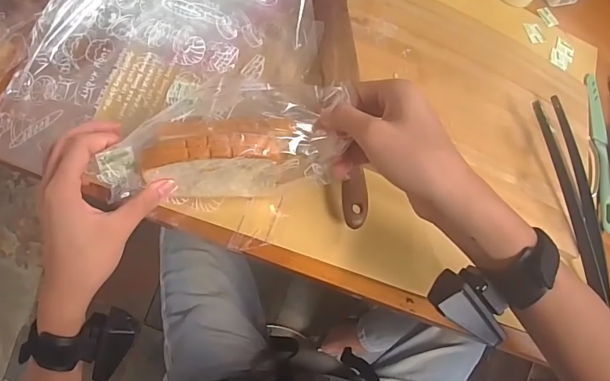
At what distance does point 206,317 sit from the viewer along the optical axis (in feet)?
1.79

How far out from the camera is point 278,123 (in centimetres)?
32.1

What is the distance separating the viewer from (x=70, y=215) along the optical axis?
11.51 inches

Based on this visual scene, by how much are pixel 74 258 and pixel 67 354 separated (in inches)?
3.59

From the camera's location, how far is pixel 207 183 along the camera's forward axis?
13.72 inches

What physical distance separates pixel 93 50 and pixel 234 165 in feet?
0.67

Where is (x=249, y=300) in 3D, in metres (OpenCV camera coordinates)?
(-0.076, 0.155, 0.623)

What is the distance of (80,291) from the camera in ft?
1.00

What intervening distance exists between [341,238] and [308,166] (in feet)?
0.29

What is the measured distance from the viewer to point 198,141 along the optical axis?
1.023 ft

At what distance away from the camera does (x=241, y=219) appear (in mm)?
383

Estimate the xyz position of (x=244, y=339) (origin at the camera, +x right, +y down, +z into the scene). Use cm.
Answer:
(-7.5, 19.4, 56.6)

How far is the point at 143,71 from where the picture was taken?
0.40m

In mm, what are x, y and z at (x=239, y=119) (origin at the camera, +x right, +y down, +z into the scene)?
(-46, -51, 317)

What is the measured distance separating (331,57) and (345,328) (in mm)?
741

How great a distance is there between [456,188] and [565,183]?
0.23 meters

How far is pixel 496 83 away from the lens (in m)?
0.45

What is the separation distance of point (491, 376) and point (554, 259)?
2.542 feet
